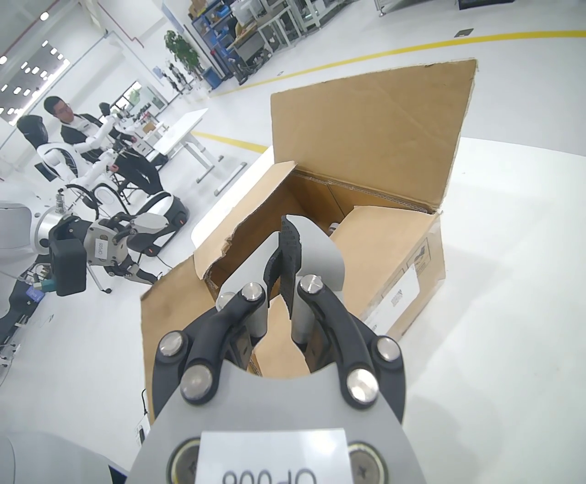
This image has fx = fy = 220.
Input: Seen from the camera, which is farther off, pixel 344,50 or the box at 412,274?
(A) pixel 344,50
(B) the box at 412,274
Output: A
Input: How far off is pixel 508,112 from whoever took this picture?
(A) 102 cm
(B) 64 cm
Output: A
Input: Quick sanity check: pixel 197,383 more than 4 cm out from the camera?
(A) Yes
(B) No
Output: A
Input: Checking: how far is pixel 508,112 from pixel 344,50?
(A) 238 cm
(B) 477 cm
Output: A
